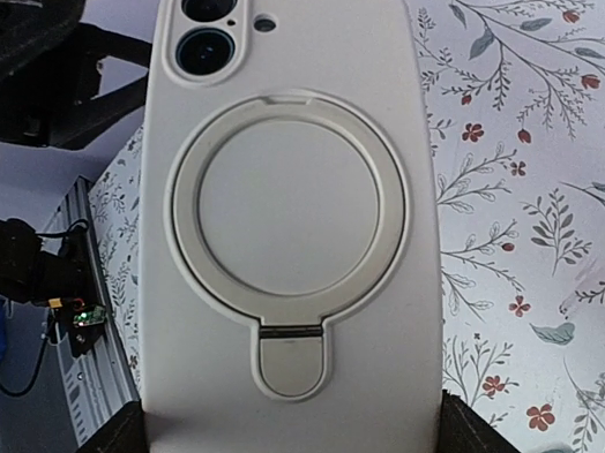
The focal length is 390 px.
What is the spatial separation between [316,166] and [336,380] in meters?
0.050

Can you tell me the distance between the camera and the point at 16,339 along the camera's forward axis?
0.540 m

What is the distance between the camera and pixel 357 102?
0.095m

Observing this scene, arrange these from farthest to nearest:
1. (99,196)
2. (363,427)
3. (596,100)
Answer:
(99,196)
(596,100)
(363,427)

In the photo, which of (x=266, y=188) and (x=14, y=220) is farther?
(x=14, y=220)

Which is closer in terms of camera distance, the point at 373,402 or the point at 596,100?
the point at 373,402

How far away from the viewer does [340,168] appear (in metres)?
0.093

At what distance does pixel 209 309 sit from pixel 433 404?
0.059m

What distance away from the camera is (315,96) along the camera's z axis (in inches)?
3.71

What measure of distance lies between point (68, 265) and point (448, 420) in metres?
0.491

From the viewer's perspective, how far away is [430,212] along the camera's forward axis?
9.2cm

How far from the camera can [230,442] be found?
8.2cm

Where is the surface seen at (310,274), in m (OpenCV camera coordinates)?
(0.002, 0.011, 0.089)

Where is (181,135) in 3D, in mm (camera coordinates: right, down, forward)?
(-29, -22, 92)

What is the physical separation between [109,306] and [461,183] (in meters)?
0.393

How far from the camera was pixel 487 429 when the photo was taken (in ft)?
0.237

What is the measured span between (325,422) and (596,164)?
0.242 m

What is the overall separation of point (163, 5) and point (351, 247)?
0.282 feet

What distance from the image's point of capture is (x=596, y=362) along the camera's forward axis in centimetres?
17.3

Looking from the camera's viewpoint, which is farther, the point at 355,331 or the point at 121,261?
the point at 121,261

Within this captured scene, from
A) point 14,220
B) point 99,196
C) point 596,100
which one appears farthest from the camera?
point 99,196

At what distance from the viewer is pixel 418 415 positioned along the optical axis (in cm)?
8.6

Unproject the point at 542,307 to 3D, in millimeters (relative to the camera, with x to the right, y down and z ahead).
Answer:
(143, 48, 202)
